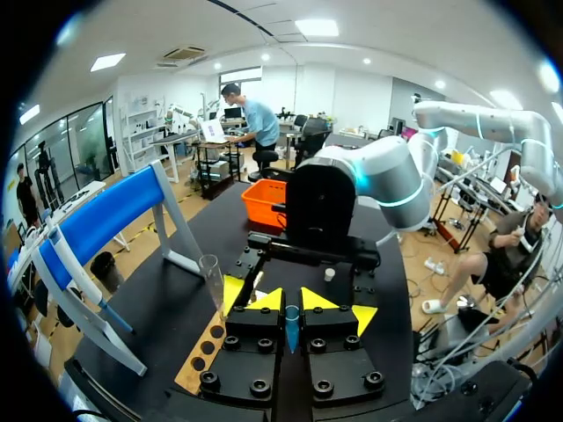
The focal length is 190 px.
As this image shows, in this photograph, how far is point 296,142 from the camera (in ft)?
9.646

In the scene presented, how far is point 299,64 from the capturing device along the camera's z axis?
3793mm

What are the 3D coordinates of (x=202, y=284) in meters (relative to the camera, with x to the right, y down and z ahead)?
(-0.203, 0.147, 0.378)

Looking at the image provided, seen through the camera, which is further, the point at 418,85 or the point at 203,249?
the point at 418,85

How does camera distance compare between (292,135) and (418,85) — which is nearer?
(292,135)

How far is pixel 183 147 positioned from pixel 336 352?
508.4 cm

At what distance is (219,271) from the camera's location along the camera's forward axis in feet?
0.605

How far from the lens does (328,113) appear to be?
14.167 feet

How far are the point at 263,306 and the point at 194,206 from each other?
7.639 ft

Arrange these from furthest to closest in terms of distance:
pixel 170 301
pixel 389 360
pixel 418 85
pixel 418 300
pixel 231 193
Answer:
1. pixel 418 85
2. pixel 418 300
3. pixel 231 193
4. pixel 170 301
5. pixel 389 360

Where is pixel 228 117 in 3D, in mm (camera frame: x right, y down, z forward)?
(-1984, -3263, 5030)

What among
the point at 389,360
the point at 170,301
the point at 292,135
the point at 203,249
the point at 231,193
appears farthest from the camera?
the point at 292,135

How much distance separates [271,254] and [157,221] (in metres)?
0.327

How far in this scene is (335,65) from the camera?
350.1cm

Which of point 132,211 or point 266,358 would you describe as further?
point 132,211

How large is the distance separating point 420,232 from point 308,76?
459.2cm

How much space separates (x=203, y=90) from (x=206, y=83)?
0.804ft

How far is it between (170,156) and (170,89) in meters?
2.789

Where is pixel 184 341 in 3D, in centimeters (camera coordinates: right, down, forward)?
(-20.2, 23.0, 25.6)

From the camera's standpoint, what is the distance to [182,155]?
3993mm

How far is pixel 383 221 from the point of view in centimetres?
64.1

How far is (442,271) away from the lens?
132.7cm

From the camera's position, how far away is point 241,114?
490.8 cm
